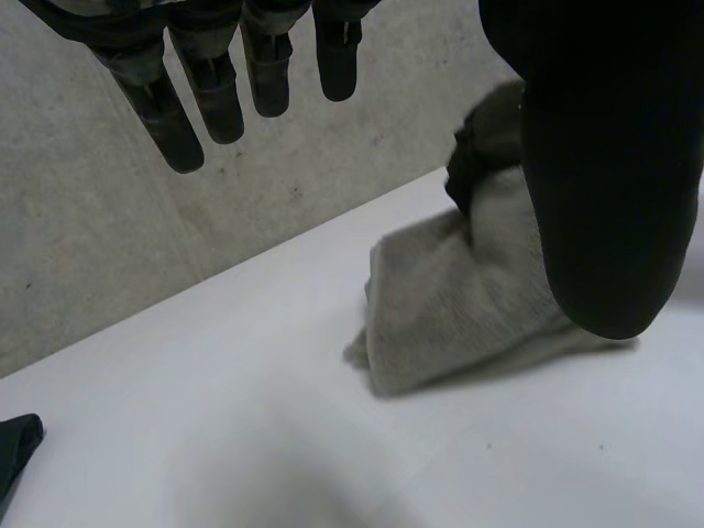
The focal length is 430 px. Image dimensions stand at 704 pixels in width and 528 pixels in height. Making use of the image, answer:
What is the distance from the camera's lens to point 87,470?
0.337m

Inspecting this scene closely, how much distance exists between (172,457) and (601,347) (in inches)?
12.85

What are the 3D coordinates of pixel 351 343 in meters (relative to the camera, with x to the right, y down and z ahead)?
(-0.001, 0.070, 0.396)

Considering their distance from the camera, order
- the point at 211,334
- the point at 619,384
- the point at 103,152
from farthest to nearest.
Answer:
the point at 103,152, the point at 211,334, the point at 619,384

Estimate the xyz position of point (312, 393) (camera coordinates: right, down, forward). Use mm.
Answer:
(-32, 101, 348)

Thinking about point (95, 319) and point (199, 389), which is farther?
point (95, 319)

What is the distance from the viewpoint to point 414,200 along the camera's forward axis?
0.774 m

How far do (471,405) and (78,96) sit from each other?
2.028 feet

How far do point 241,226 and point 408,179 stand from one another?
14.93 inches

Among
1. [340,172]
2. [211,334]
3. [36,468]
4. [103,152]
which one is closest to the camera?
[36,468]

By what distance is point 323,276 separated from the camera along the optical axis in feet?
1.842

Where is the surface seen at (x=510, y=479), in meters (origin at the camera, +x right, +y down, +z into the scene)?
(0.086, 0.116, 0.234)

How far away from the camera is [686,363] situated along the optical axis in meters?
0.273

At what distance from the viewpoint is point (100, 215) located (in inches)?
24.02

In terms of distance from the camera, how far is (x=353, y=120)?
819 millimetres

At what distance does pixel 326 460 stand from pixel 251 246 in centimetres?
51.9

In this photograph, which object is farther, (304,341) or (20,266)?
(20,266)

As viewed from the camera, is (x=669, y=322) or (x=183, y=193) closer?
(x=669, y=322)

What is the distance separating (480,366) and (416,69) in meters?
0.740

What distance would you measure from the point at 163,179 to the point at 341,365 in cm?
44.9

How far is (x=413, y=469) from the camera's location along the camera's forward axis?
0.256 meters

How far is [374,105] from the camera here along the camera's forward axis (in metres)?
0.839

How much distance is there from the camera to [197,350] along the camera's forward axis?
0.472 m
